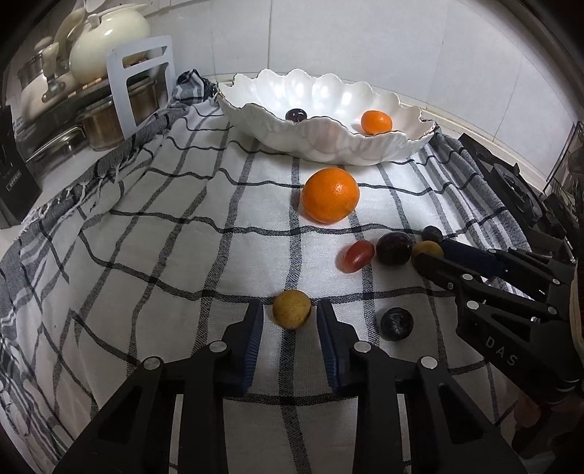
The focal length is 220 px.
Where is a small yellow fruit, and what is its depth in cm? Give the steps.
Pixel: (292, 310)
Opposite edges: (289, 330), (293, 289)
Size in the image = sqrt((293 - 289)**2 + (330 - 289)**2) = 41 px
Actual size ~ 2.4 cm
Depth = focal length * actual size / size in the image = 220 * 2.4 / 41 = 12.9 cm
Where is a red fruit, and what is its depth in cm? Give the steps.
Pixel: (356, 255)
Opposite edges: (348, 246), (363, 267)
Size in the image = sqrt((363 - 348)**2 + (267 - 246)**2) = 26 px
Actual size ~ 1.8 cm
Depth = focal length * actual size / size in the image = 220 * 1.8 / 26 = 15.2 cm
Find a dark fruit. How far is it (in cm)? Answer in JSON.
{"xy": [295, 114], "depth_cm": 25.6}
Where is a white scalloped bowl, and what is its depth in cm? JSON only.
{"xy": [328, 146], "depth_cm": 17.9}
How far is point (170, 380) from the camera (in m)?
0.061
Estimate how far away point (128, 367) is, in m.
0.098
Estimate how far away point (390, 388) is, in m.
0.055
